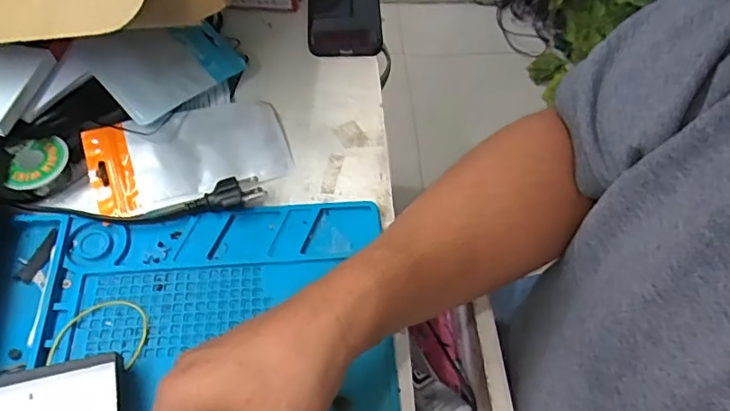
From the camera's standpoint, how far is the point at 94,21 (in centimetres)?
33.5

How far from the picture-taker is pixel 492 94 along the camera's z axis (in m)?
1.484

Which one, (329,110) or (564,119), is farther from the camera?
(329,110)

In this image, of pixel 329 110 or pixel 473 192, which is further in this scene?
pixel 329 110

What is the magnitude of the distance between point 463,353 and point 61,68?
1.345 feet

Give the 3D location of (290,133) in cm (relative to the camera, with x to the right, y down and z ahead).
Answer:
(-6.7, -6.5, 46.8)

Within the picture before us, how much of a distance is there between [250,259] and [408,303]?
0.495 ft

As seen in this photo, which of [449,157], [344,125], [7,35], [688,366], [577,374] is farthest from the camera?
[449,157]

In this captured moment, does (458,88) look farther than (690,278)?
Yes

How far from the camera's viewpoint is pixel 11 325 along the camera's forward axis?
0.369 metres

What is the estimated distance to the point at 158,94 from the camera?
44.5cm

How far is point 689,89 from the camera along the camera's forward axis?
256 millimetres

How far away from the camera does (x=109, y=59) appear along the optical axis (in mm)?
439

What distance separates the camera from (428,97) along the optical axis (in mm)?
1480

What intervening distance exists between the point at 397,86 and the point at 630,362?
4.195ft

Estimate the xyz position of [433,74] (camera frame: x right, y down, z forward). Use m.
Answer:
(0.202, -0.385, 1.523)

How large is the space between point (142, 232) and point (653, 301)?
35.6 centimetres

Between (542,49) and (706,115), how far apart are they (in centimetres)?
138.8

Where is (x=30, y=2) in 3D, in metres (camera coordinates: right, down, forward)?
(-0.217, -0.132, 0.336)

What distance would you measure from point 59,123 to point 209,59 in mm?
136

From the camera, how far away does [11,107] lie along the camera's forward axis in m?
0.393

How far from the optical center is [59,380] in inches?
13.39

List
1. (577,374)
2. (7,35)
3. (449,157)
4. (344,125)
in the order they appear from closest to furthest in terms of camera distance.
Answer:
(577,374) → (7,35) → (344,125) → (449,157)
